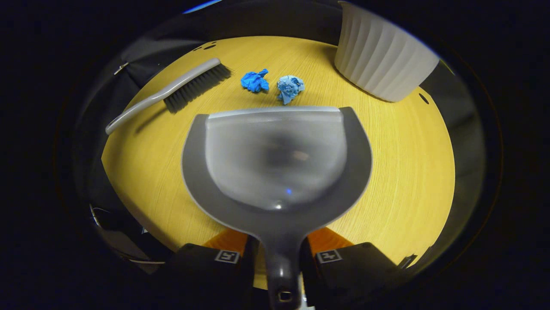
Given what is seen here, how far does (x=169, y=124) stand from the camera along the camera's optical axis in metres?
0.193

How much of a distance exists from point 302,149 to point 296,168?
28 millimetres

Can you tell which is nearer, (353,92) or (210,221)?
(210,221)

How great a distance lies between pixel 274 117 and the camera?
165 mm

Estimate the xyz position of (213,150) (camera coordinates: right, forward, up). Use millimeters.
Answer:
(-80, 164, 12)

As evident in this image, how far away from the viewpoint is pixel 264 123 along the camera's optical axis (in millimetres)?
167

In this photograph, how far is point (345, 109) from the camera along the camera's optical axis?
0.541 feet

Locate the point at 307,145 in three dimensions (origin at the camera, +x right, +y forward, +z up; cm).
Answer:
(3.9, 16.4, 1.8)

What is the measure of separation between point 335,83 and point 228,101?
0.206 meters

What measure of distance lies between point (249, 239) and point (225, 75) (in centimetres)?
30.3

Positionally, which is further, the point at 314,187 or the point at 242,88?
the point at 242,88

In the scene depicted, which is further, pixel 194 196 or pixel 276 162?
pixel 276 162

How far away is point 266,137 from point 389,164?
0.196 meters

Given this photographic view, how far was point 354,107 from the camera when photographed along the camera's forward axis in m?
0.195

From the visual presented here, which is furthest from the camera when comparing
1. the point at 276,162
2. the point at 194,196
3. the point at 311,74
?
the point at 311,74

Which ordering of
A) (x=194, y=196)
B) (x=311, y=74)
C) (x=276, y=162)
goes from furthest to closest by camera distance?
(x=311, y=74), (x=276, y=162), (x=194, y=196)

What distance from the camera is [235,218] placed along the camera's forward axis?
0.393 feet

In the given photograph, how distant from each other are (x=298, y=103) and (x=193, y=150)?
16.8 centimetres

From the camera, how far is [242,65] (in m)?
0.239

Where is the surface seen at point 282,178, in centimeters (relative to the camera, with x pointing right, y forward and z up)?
(0.8, 15.6, -2.6)

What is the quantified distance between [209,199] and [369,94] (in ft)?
1.123

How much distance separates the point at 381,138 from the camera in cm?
17.7

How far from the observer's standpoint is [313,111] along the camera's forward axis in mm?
165
